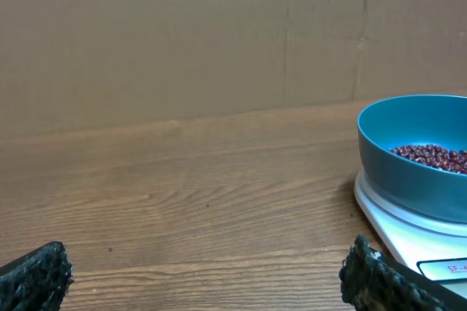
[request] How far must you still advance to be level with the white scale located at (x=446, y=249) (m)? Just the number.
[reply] 0.122
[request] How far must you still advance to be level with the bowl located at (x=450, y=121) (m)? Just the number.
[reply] 0.247
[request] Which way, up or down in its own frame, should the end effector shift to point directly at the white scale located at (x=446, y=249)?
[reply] down
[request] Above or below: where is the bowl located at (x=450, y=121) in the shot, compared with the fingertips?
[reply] above
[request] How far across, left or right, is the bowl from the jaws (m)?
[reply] 0.275 to the right
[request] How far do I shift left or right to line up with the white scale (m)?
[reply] 0.207 to the right
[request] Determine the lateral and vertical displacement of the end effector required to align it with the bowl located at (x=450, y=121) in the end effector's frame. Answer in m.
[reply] 0.275 to the right and 0.040 down
